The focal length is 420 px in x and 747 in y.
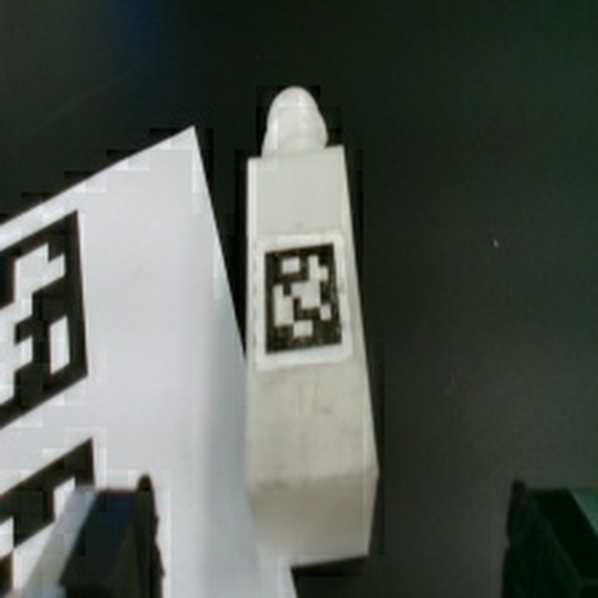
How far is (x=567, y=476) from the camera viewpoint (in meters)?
0.125

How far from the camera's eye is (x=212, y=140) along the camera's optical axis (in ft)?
0.604

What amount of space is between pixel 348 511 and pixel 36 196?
5.98 inches

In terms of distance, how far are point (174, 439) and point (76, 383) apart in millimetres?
38

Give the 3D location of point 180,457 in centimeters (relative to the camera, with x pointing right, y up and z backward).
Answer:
(-3.9, -2.9, -13.2)

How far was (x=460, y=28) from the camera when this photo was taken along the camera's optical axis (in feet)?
0.671

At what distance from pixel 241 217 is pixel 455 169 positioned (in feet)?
0.285

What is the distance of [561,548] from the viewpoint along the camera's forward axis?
0.230ft

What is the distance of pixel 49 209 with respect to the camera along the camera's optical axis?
173 millimetres

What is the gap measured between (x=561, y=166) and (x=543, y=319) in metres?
0.047

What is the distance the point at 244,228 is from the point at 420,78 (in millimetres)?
91

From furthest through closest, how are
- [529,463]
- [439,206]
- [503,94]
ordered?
[503,94] → [439,206] → [529,463]

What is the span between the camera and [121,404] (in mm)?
140

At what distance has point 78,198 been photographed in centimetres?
17.5

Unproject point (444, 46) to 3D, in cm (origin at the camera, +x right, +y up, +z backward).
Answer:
(6.6, 6.6, -20.0)

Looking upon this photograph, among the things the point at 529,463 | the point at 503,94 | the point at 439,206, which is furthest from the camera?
the point at 503,94

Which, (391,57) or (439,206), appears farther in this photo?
(391,57)

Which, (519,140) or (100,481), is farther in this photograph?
(519,140)

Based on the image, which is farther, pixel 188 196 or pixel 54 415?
pixel 188 196

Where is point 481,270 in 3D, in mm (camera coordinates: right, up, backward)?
(64, 5, -153)

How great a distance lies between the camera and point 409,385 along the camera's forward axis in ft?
0.453

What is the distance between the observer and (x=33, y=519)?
0.418ft

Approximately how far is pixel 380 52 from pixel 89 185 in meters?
0.134
